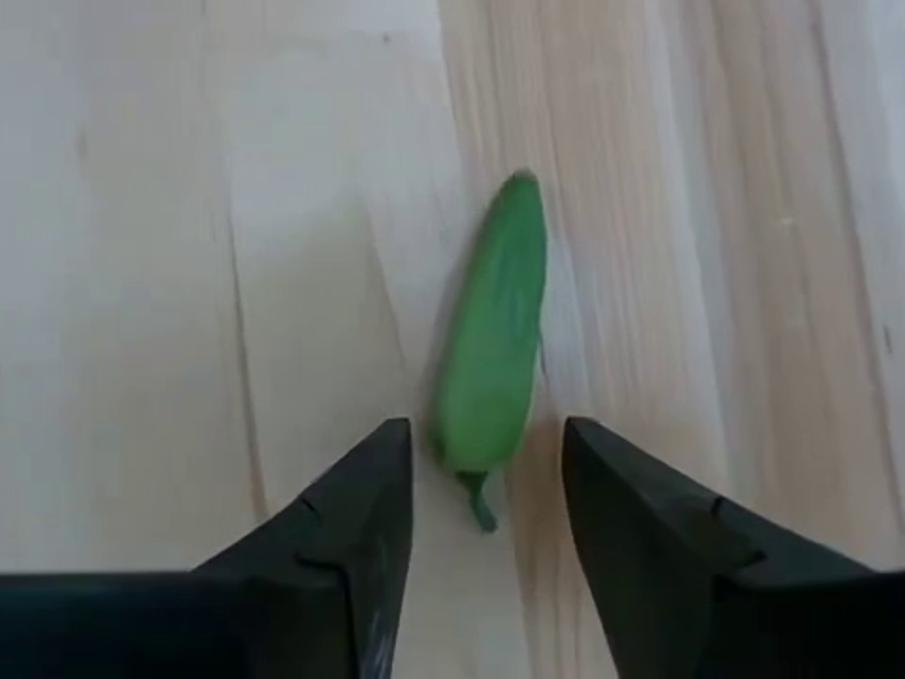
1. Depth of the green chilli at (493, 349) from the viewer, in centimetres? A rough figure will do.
11 centimetres.
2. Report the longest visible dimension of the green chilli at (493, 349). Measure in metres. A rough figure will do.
0.06 metres.
